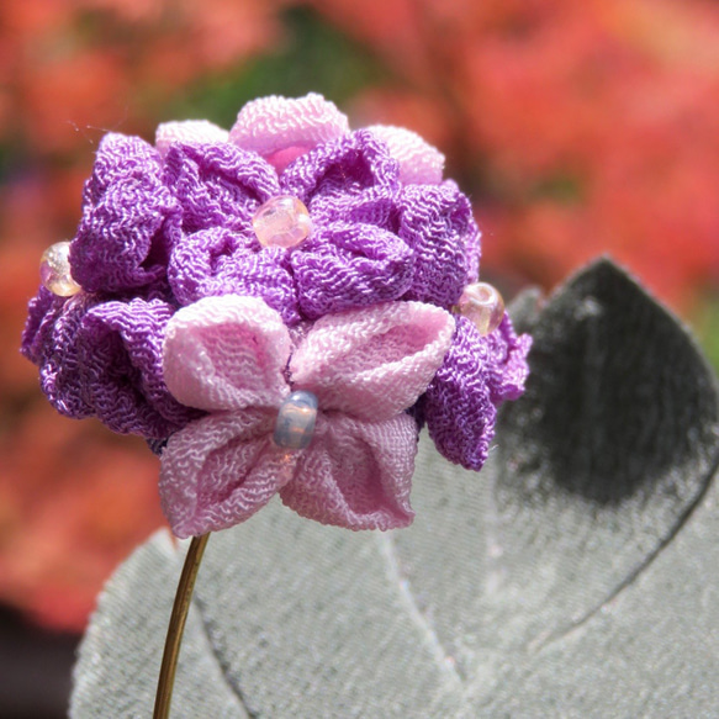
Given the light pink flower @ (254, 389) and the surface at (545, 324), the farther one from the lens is the surface at (545, 324).
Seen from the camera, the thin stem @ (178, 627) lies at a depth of 8.4cm.
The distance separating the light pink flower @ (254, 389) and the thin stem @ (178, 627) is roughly 1.6cm.
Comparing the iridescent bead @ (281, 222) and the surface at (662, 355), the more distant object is the surface at (662, 355).
